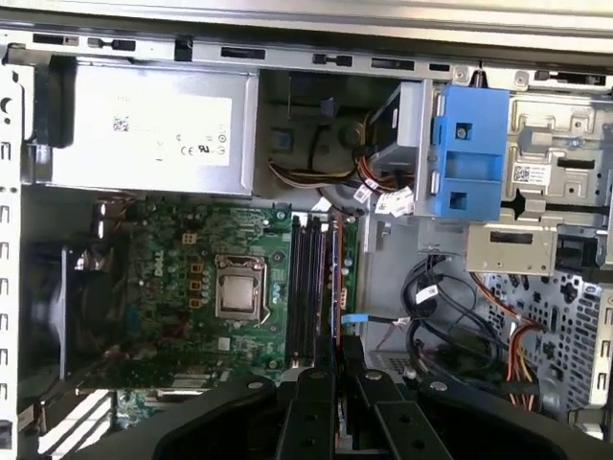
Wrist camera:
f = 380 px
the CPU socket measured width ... 50 mm
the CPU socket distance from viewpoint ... 389 mm
